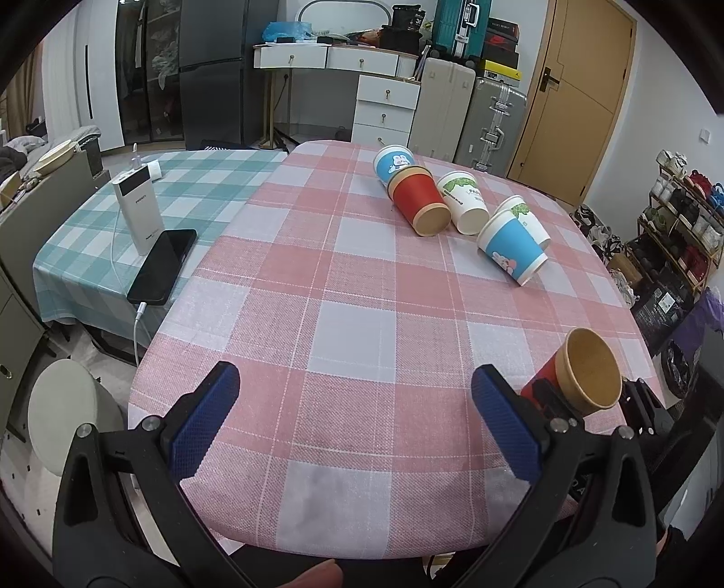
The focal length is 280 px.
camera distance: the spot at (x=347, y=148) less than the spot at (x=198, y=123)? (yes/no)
Yes.
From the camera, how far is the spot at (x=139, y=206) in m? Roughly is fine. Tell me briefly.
Approximately 0.34 m.
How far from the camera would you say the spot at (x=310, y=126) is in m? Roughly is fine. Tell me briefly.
1.90 m or so.
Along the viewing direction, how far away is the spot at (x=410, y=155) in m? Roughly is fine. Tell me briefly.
The spot at (x=410, y=155) sits about 0.42 m away.
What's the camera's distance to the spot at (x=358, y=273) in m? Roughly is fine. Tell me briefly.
Looks like 0.30 m.
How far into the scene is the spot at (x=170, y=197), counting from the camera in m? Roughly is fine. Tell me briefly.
Depth: 0.53 m.
